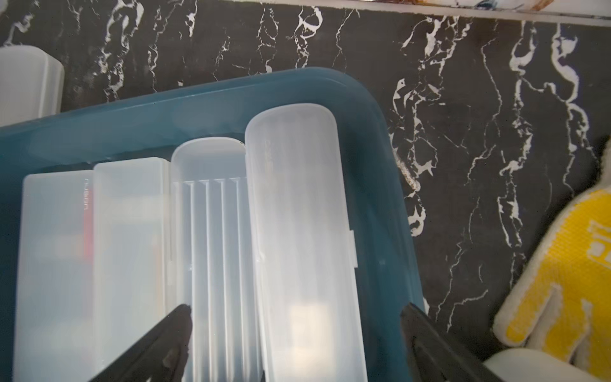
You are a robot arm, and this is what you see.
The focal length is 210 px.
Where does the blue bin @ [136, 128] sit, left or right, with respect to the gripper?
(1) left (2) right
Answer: 1
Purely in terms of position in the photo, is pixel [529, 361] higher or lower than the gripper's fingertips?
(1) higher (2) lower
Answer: 2
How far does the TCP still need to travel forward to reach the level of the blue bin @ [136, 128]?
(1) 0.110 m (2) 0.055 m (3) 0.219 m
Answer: 1
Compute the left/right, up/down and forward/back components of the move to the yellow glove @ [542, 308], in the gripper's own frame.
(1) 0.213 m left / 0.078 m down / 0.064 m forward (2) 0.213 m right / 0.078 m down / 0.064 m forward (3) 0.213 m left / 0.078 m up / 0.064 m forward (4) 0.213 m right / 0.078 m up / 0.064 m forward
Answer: 2
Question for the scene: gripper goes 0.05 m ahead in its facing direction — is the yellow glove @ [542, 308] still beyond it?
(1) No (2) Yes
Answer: 2
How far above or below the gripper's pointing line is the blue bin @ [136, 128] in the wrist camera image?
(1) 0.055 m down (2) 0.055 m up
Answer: 2
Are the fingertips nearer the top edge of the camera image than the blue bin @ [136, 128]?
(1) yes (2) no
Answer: 2
